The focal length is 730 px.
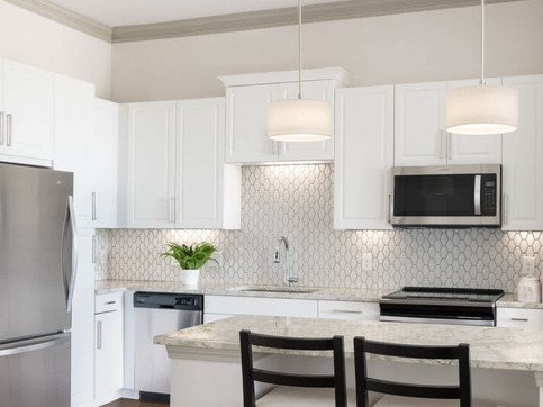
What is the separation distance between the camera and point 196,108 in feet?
18.7

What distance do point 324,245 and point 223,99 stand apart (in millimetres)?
1367

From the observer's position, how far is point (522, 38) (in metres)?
5.11

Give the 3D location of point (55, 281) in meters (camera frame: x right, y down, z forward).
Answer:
(-1.36, 0.50, 4.67)

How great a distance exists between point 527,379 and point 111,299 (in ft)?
11.4

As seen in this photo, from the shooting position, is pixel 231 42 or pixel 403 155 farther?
pixel 231 42

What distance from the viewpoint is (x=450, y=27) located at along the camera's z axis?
5308mm

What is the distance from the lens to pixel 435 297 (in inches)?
188

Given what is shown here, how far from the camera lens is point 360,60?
557cm

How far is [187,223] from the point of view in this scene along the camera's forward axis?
5711 millimetres

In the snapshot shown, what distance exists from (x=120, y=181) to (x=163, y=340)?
3020 millimetres

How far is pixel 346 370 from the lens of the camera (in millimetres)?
3147

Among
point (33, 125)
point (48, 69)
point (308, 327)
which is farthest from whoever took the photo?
point (48, 69)

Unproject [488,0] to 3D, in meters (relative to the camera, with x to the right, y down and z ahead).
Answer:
(1.56, -1.46, 5.20)

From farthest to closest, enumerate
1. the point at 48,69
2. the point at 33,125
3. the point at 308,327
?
the point at 48,69 > the point at 33,125 > the point at 308,327

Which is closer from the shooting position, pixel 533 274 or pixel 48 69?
pixel 533 274

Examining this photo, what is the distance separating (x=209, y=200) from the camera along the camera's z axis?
18.6ft

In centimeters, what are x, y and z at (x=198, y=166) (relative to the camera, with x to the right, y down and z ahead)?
(-57, -28, 568)

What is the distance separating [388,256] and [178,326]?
1650 millimetres

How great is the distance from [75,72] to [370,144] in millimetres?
2599

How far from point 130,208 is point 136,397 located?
1.48 m

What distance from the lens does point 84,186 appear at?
217 inches

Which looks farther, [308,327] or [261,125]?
[261,125]
